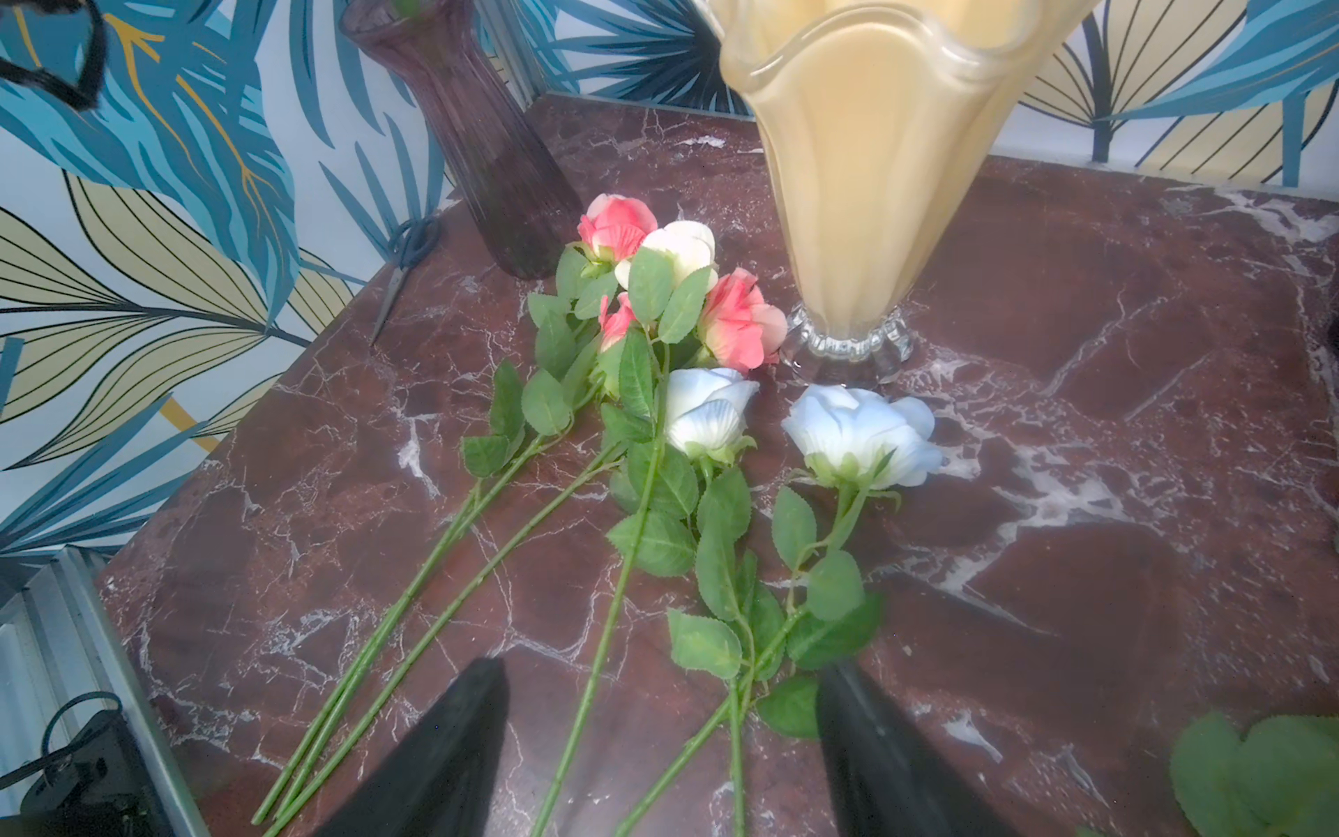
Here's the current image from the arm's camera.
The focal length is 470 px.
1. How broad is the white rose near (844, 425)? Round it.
5 centimeters
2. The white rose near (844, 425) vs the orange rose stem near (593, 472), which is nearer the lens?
the white rose
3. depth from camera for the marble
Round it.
25 centimeters
